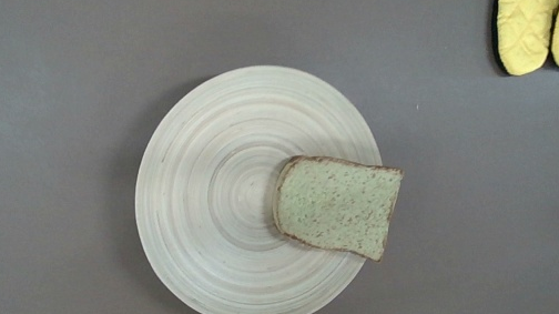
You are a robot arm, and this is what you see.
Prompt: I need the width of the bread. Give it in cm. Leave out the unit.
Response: 14

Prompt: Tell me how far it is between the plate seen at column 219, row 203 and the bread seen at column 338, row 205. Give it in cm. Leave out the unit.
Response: 14

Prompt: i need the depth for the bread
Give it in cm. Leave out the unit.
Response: 51

